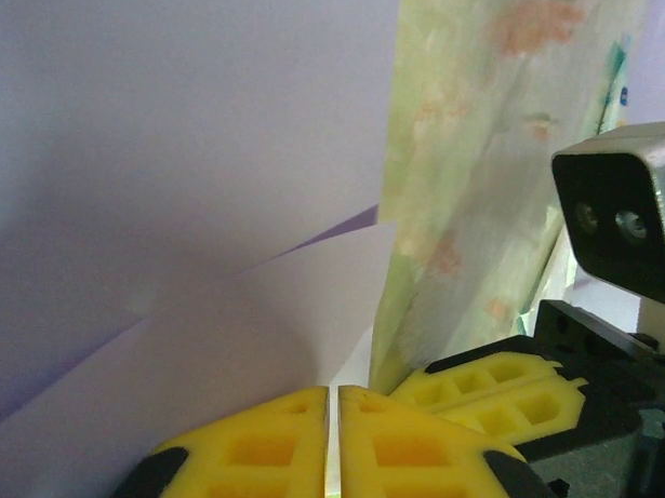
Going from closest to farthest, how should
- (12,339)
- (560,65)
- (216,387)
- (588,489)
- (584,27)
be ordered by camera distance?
(12,339), (216,387), (588,489), (560,65), (584,27)

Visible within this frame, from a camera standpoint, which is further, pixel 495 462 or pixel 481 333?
pixel 481 333

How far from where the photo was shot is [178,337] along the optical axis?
64 millimetres

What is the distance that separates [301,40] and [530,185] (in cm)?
18.6

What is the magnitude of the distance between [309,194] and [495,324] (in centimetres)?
18.8

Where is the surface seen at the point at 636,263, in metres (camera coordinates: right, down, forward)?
(0.087, 0.004, 0.121)

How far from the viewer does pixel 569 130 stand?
0.883ft

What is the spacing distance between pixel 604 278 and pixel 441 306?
0.053m

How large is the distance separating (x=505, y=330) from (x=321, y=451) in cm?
22.3

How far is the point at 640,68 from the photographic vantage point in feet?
1.631

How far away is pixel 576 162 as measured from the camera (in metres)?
0.127

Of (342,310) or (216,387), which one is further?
(342,310)

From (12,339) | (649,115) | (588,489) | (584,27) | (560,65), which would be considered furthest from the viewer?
(649,115)

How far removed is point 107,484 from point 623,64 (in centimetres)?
45.4

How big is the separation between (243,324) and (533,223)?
0.220 metres

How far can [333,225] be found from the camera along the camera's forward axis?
8.9cm

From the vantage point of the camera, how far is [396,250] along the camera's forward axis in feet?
0.377

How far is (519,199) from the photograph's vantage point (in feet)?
0.686

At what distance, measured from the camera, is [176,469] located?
2.34 inches

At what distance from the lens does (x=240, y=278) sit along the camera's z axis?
0.072 metres

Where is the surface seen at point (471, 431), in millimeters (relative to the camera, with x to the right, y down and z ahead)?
(23, 30, 69)

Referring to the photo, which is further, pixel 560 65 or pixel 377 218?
pixel 560 65

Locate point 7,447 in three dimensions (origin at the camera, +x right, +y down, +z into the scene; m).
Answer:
(-0.038, 0.023, 0.048)
